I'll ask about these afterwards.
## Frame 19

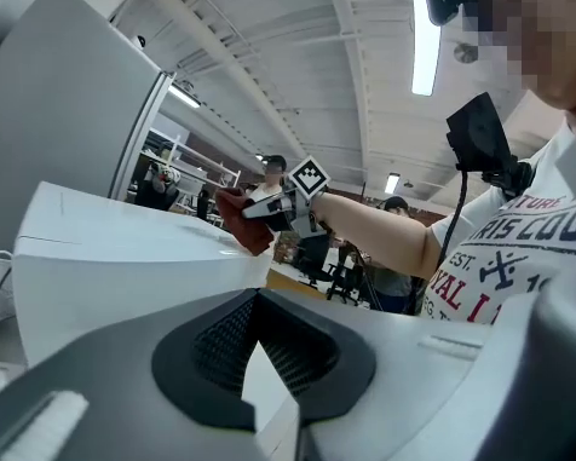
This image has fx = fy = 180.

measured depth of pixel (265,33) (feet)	4
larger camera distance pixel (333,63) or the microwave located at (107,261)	pixel (333,63)
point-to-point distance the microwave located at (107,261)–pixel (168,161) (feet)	11
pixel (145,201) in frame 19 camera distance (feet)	5
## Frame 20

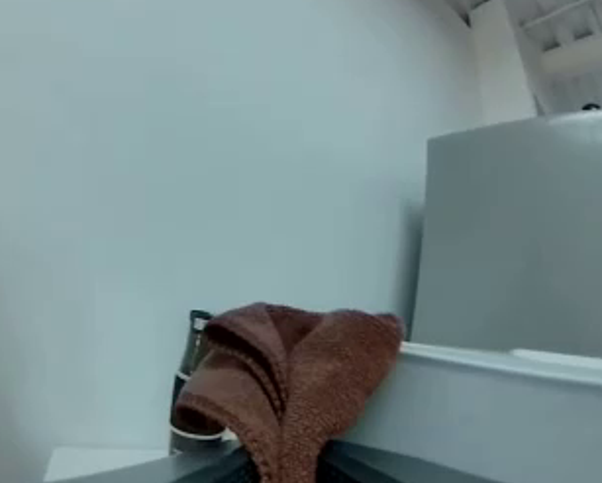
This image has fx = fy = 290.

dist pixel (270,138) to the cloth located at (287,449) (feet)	2
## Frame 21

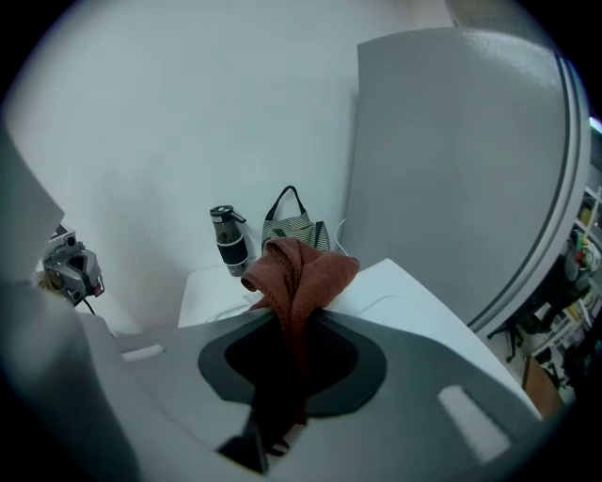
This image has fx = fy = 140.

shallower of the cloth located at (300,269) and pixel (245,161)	cloth located at (300,269)
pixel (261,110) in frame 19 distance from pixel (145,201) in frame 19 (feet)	7
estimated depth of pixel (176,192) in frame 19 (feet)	6
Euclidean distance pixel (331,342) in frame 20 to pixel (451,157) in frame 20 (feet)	2
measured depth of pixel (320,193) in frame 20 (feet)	2
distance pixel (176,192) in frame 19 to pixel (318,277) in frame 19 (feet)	10
